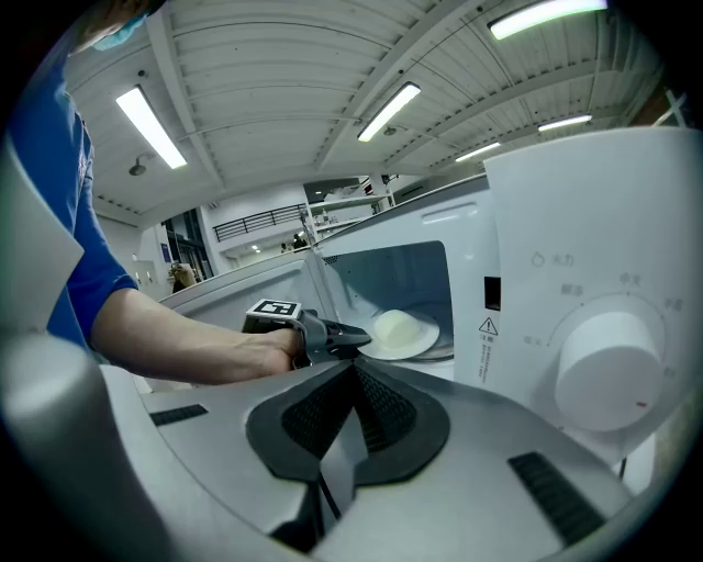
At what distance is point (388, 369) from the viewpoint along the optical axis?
0.09 metres

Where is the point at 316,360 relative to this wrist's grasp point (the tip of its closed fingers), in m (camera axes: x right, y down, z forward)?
(-0.037, 0.043, 0.078)

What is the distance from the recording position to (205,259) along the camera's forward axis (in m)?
4.82

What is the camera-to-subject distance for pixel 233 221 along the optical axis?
14.117 feet

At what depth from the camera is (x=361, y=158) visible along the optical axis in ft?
11.57

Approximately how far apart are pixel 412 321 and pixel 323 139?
3.45 metres

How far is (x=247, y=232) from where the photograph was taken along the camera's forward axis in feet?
14.70

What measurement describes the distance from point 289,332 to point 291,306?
2.08 inches

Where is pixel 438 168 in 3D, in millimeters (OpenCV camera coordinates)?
(2704, -3547, 4333)

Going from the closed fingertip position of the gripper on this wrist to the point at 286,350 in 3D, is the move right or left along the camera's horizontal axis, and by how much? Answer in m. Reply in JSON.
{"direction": "left", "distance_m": 0.067}

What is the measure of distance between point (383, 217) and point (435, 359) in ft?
0.67

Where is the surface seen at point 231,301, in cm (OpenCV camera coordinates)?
(-23.3, 4.0, 27.3)

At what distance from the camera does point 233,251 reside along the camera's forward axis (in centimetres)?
460.9

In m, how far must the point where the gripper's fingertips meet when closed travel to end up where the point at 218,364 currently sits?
0.14

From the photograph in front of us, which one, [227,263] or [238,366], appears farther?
[227,263]

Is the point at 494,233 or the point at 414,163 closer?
the point at 494,233

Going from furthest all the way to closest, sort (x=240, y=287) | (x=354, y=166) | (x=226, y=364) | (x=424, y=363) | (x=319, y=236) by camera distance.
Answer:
1. (x=354, y=166)
2. (x=319, y=236)
3. (x=240, y=287)
4. (x=424, y=363)
5. (x=226, y=364)

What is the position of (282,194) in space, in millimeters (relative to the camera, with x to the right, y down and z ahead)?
(-2071, -2510, 4342)

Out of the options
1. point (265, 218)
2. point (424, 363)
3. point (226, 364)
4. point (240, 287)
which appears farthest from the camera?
point (265, 218)

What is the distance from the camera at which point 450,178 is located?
180.88 inches

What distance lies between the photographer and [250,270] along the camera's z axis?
0.935 feet

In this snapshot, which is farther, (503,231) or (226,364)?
(226,364)

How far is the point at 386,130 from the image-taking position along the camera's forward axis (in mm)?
2056

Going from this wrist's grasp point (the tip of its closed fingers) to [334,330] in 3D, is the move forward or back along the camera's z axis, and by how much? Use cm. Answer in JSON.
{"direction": "forward", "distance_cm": 13.0}

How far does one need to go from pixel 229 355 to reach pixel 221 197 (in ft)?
13.11

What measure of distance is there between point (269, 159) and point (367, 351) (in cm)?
363.8

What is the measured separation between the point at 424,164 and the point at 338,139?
325.4cm
